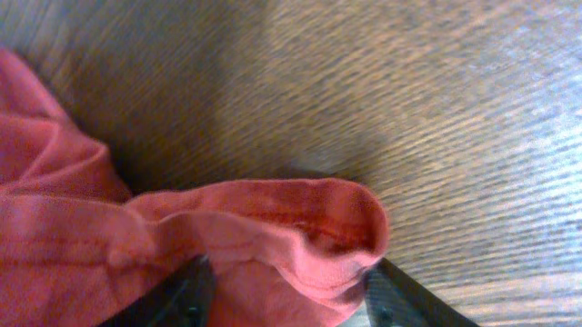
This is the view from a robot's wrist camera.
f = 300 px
the orange-red cloth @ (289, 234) fingertip range: 14mm.
